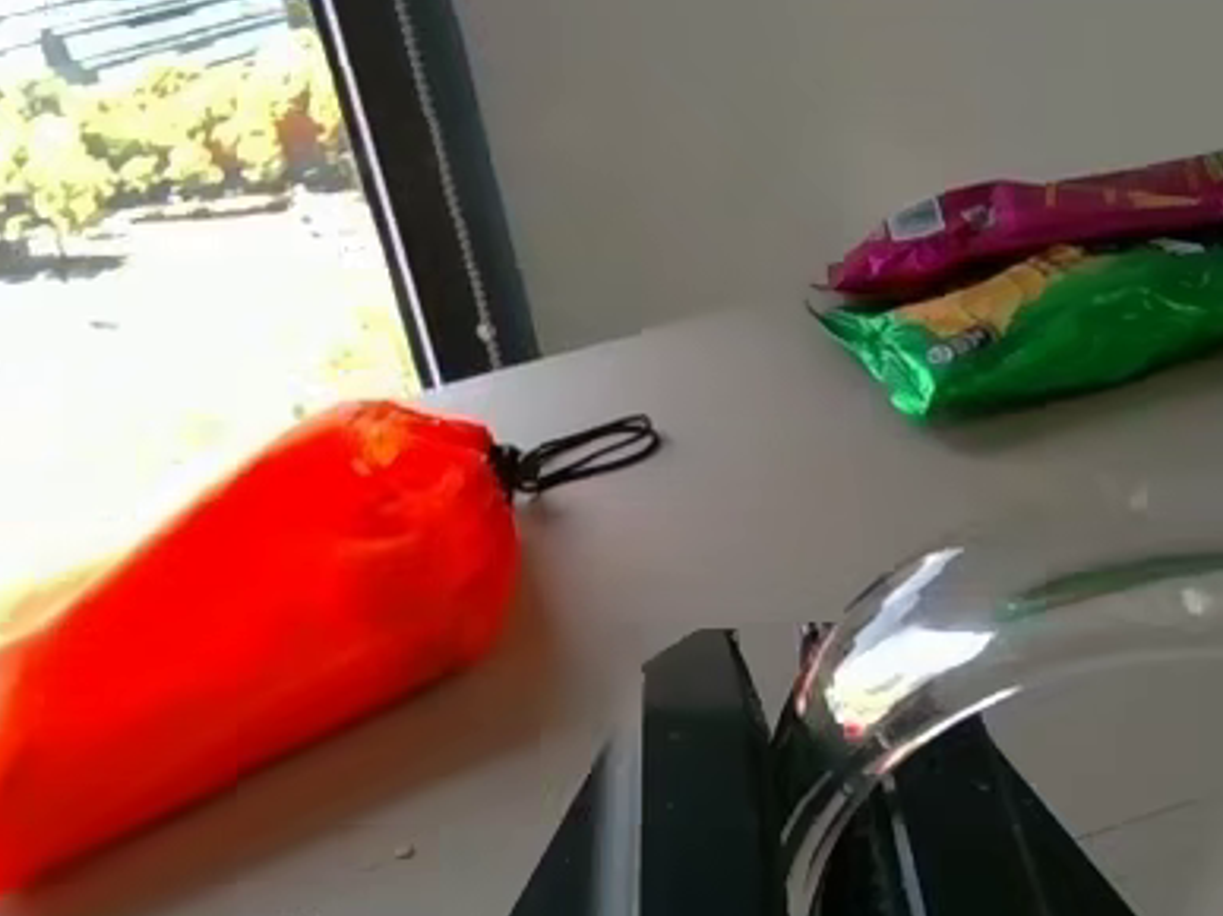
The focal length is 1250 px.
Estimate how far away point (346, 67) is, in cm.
75.4
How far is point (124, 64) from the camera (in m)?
1.095
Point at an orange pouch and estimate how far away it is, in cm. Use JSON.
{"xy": [330, 579], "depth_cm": 30.8}
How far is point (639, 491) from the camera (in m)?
0.416
